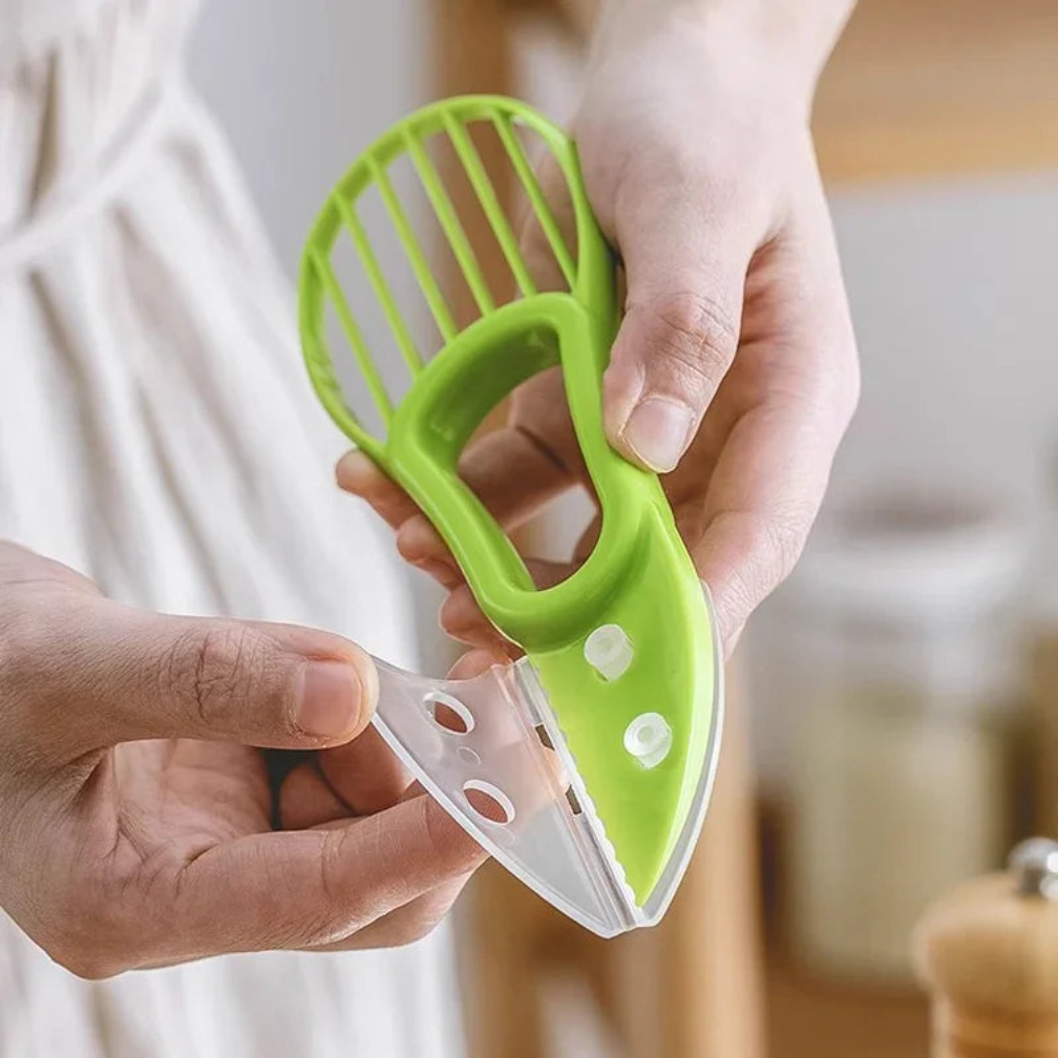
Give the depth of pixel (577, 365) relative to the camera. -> 56.4 centimetres
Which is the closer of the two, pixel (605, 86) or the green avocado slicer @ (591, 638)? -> the green avocado slicer @ (591, 638)
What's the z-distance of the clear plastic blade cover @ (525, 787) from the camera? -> 52.4 centimetres
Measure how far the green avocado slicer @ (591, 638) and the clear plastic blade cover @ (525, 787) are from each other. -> 3.2 centimetres
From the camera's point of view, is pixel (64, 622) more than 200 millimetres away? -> yes
